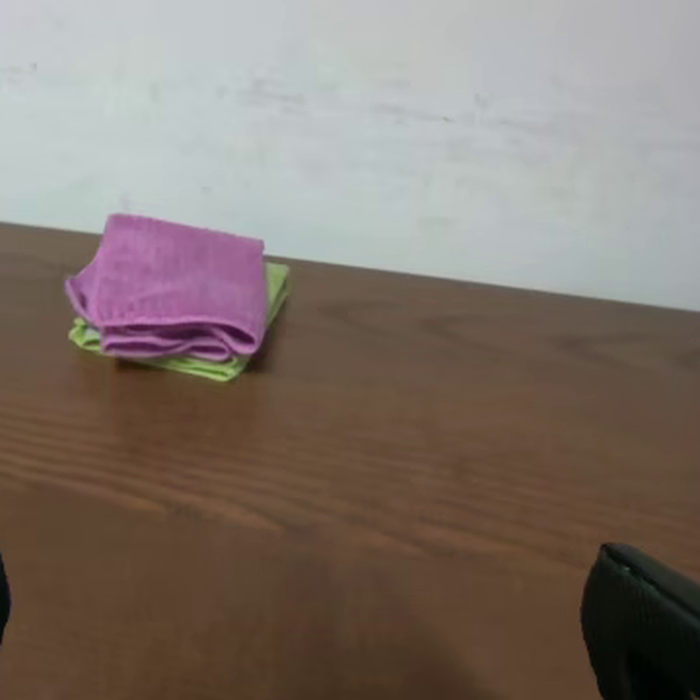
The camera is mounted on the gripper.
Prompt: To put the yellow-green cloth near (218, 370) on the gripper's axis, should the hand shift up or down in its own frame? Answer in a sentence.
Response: To aim directly at the yellow-green cloth near (218, 370), the end effector must shift, in its own frame, down.

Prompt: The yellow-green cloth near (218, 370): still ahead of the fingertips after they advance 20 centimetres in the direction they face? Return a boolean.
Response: True

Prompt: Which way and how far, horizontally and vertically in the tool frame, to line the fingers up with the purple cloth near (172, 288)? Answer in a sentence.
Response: In the gripper frame, pointing the fingers straight at the purple cloth near (172, 288) calls for a shift of 8.0 centimetres left and 7.7 centimetres down.

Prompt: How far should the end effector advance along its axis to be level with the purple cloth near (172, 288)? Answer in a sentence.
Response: Depth-wise, along the approach, the purple cloth near (172, 288) lies in front of the fingers by 32.9 centimetres.

